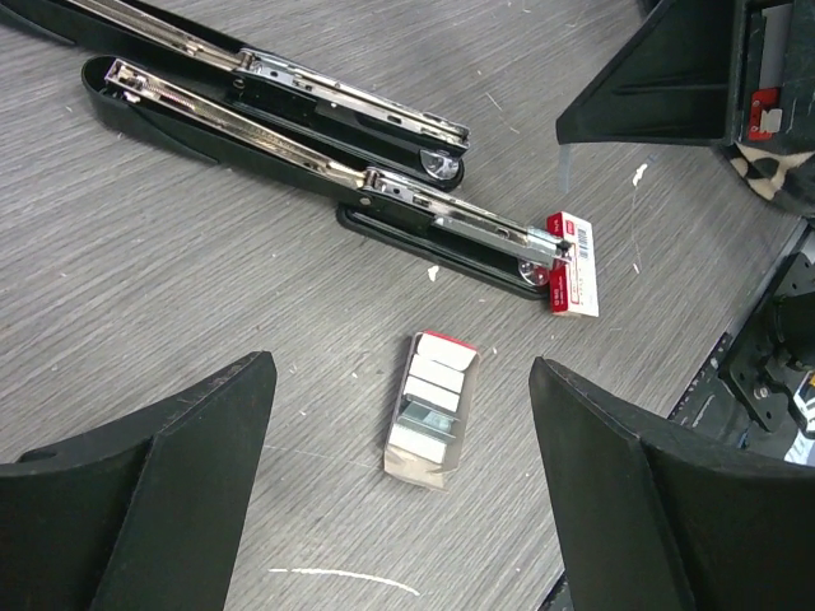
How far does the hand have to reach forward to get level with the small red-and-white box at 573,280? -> 14.1 centimetres
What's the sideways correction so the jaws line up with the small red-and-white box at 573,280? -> right: 11.1 centimetres
